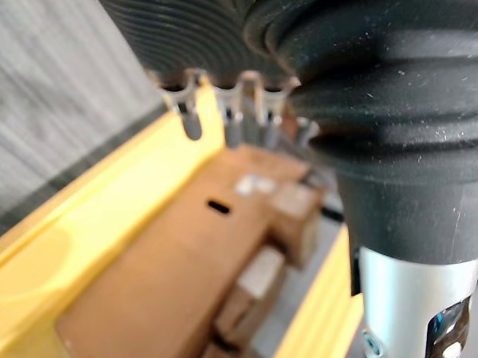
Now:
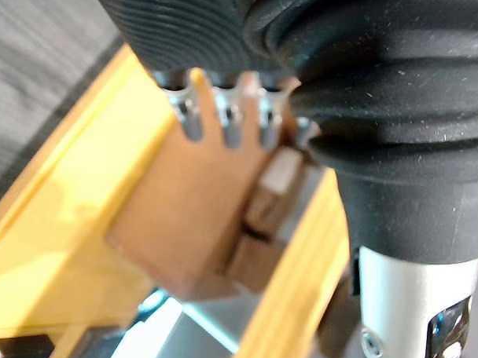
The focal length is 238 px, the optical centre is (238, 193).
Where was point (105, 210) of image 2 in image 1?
[65, 292]
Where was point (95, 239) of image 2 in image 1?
[43, 326]
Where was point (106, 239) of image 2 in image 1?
[55, 327]
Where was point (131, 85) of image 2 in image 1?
[128, 171]
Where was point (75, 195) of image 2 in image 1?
[36, 274]
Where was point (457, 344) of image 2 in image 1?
on the gripper
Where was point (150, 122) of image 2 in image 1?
[138, 205]
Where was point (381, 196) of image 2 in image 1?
on the gripper
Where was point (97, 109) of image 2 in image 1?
[87, 190]
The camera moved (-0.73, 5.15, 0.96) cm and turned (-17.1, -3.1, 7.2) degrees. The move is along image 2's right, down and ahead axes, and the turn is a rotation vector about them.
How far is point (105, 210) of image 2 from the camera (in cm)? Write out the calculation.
Same point in image 1: (65, 292)
Lens distortion: small
Without the rotation = (65, 292) rotated by (17.1, 3.1, -7.2) degrees = (105, 231)
Shift in y = 231 − 210 = 21 px
Pixels from centre = 231 − 193 = 38 px
Depth = (focal length × move down − pixels from centre × move ahead) / shift = (238 × 5.15 − 38 × 0.96) / 21 = (1225.7 − 36.48) / 21 = 1189.22 / 21 = 56.6 cm
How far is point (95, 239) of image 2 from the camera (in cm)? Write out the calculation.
Same point in image 1: (43, 326)
Lens distortion: small
Without the rotation = (43, 326) rotated by (17.1, 3.1, -7.2) degrees = (95, 259)
Shift in y = 259 − 239 = 20 px
Pixels from centre = 259 − 193 = 66 px
Depth = (focal length × move down − pixels from centre × move ahead) / shift = (238 × 5.15 − 66 × 0.96) / 20 = (1225.7 − 63.36) / 20 = 1162.34 / 20 = 58.1 cm
